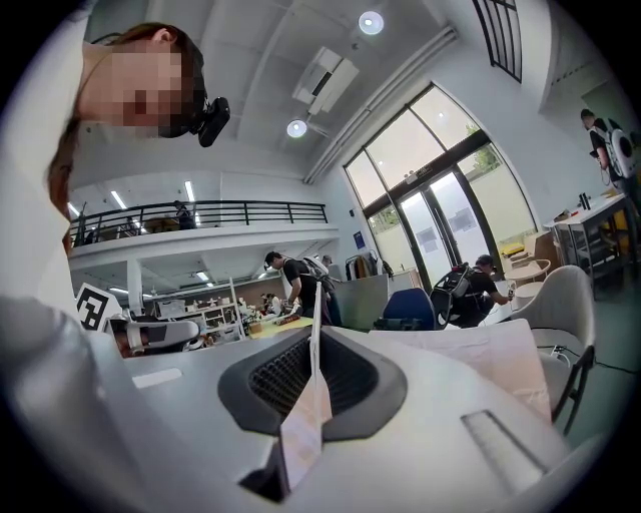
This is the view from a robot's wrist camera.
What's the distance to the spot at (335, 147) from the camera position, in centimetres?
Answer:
Depth: 403.1 centimetres.
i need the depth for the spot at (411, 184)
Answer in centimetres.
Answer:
Roughly 304.2 centimetres from the viewpoint.
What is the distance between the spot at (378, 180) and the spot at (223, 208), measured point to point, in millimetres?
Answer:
That's roughly 4150 millimetres.
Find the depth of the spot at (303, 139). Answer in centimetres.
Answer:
About 451.4 centimetres.
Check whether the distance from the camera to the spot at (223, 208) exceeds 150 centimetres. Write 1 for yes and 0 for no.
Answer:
1
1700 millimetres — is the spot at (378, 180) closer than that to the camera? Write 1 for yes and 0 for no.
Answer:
0
